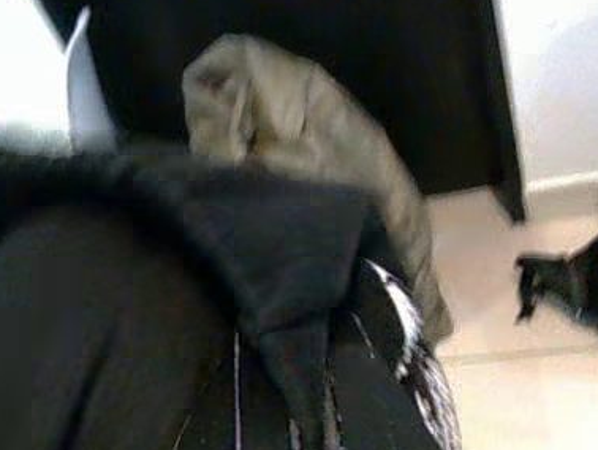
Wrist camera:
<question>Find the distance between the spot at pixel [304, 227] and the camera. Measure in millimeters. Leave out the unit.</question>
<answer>103</answer>
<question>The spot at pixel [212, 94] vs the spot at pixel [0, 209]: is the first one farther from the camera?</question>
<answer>yes</answer>
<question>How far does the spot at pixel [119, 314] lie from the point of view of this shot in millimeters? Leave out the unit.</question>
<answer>99</answer>
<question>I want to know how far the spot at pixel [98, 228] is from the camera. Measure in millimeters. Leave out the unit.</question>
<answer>108</answer>
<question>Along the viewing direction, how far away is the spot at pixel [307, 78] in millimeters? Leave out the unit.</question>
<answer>1121</answer>
